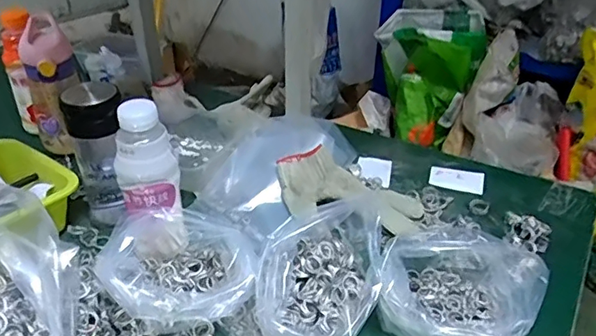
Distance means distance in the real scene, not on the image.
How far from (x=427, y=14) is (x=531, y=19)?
32.8 cm

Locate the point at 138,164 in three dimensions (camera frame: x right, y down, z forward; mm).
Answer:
(-166, -4, 549)

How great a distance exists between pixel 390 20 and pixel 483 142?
544mm

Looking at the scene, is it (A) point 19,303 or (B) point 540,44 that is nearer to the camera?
(A) point 19,303

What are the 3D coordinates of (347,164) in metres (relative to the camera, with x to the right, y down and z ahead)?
(0.073, -0.005, 0.773)

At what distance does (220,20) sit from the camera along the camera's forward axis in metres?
2.724

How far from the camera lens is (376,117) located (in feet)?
5.729

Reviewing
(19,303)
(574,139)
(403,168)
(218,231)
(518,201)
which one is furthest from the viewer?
(574,139)

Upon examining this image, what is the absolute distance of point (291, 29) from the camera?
30.25 inches

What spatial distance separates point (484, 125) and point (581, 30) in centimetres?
43.7

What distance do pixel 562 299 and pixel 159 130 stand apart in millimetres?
479

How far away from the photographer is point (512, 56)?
1.629 m

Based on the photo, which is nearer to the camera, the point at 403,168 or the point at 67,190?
the point at 67,190

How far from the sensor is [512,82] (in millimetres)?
1528

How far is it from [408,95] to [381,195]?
1076mm

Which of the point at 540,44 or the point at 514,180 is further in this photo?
the point at 540,44

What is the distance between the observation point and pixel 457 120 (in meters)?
1.702

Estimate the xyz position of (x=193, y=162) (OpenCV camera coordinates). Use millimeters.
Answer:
(-158, -8, 794)

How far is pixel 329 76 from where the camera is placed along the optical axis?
230.6cm

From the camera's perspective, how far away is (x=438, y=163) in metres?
0.812

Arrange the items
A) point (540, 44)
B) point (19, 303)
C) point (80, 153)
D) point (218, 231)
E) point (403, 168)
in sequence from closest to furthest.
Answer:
point (19, 303), point (218, 231), point (80, 153), point (403, 168), point (540, 44)

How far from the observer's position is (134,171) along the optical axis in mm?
557

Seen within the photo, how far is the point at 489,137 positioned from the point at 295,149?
943mm
